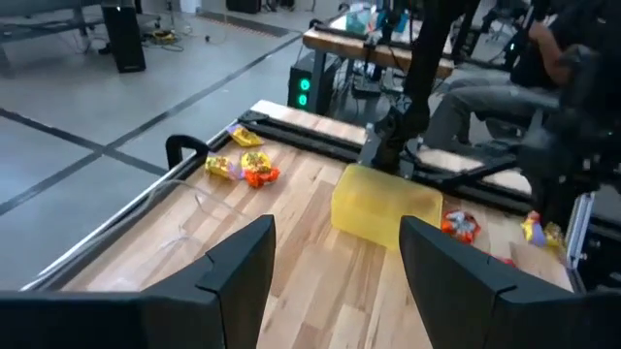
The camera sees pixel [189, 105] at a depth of 2.8 m.
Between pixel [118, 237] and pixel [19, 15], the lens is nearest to pixel [118, 237].
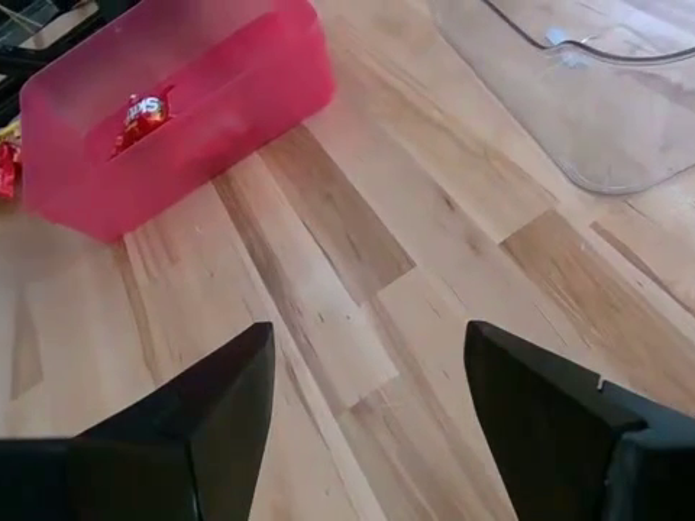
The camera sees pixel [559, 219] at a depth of 0.3 m.
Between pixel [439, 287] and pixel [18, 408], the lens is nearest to pixel [439, 287].
